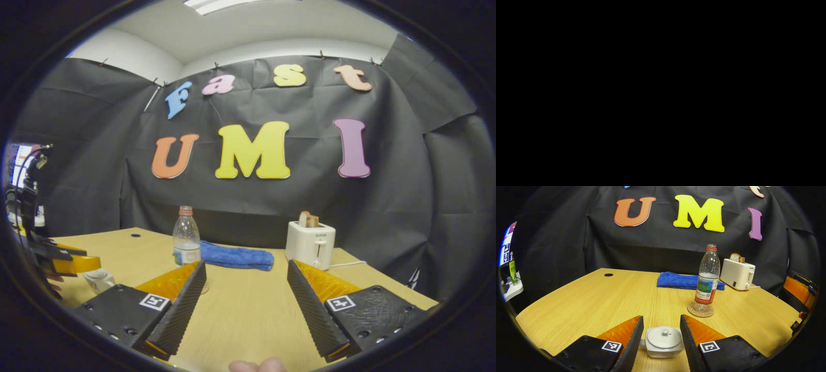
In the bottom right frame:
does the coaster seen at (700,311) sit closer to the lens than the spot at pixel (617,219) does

Yes

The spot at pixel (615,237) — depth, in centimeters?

That's 59.6 cm.

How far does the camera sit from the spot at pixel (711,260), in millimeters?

Roughly 245 mm from the viewpoint.

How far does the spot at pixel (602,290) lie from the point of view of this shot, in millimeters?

I'd say 349 mm.

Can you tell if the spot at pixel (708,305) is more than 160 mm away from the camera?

Yes

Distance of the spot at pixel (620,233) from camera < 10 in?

No

